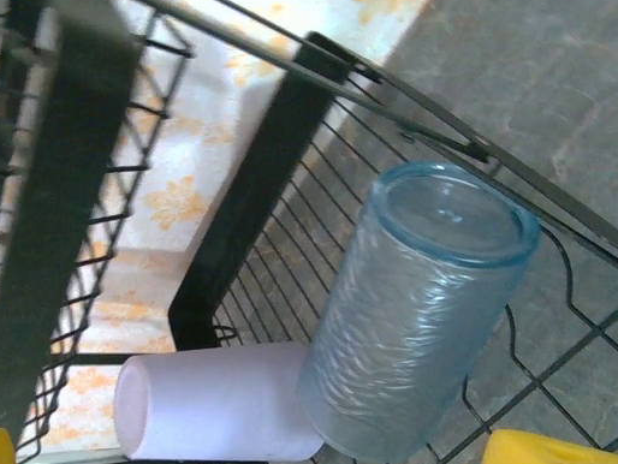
Identify the direction, left or right, in which the translucent light blue plastic tumbler must move to be horizontally centred in the picture.
Left

If the robot picked up the translucent light blue plastic tumbler and carried it over to the dish rack located at column 343, row 120, would it move up or down in the image?
Up

In the frame, are the jaws right or left of the dish rack located at column 343, row 120?
Left

So to get the dish rack located at column 343, row 120 to the translucent light blue plastic tumbler, are we moving it closer to the camera or farther from the camera?
Closer

